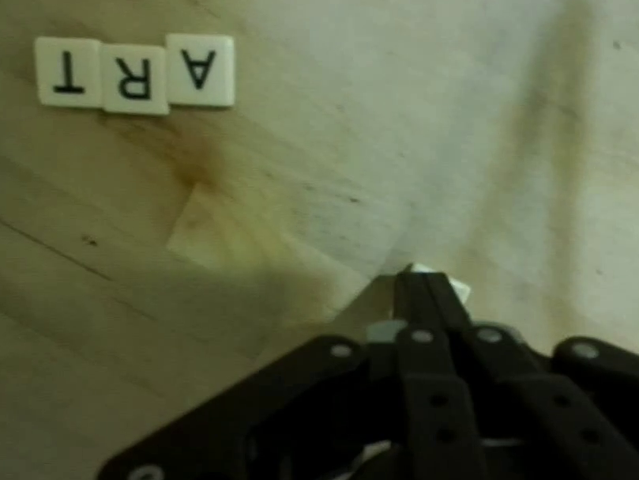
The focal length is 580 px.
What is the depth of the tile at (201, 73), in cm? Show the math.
True size ≈ 1.9 cm
Edge pixels: (201, 35), (201, 105)
Size in the image = 105 - 35 = 70 px
Depth = focal length * true size / size in the image = 580 * 1.9 / 70 = 15.7 cm
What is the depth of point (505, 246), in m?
0.173
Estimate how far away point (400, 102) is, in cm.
16.5
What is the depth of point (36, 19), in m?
0.166
